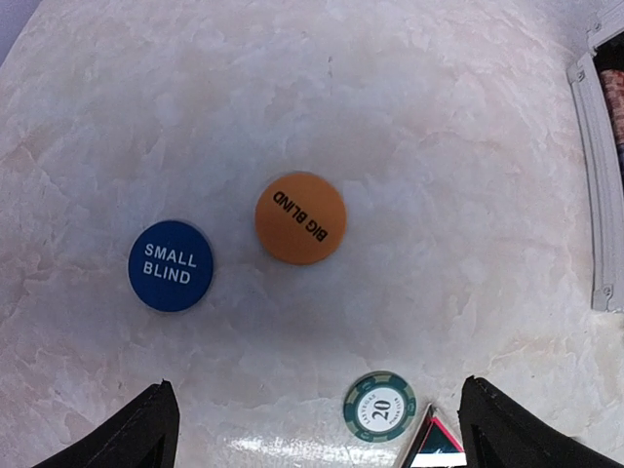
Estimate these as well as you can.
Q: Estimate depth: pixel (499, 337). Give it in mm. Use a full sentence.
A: Measured from the camera, pixel (499, 337) is 179 mm away.
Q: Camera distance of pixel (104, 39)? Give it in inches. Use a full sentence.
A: Seen from the camera, pixel (104, 39) lies at a depth of 7.8 in.
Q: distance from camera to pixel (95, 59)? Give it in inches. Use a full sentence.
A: The z-distance from the camera to pixel (95, 59) is 7.7 in.
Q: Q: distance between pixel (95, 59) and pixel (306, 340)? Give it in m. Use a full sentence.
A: Between pixel (95, 59) and pixel (306, 340), the distance is 0.242 m.
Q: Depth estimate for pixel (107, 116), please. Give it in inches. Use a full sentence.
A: Measured from the camera, pixel (107, 116) is 7.4 in away.
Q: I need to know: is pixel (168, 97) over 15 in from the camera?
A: no
